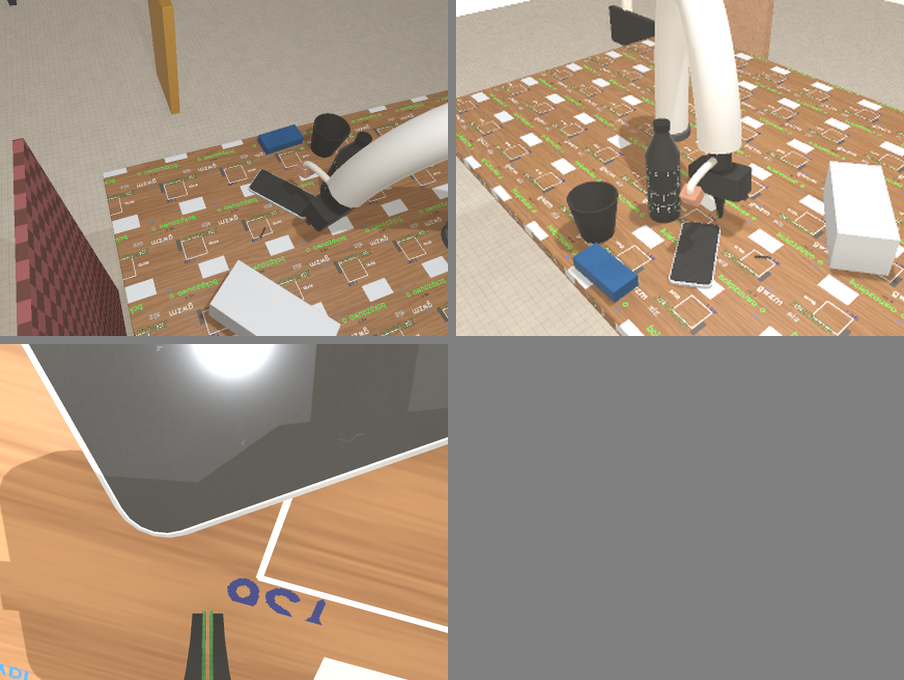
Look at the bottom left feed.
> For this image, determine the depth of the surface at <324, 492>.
Around 0.107 m.
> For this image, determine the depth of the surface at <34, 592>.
Around 0.124 m.
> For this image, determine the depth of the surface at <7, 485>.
Around 0.112 m.
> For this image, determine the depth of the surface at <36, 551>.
Around 0.119 m.
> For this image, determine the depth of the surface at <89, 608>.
Around 0.125 m.
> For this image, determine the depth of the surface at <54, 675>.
Around 0.135 m.
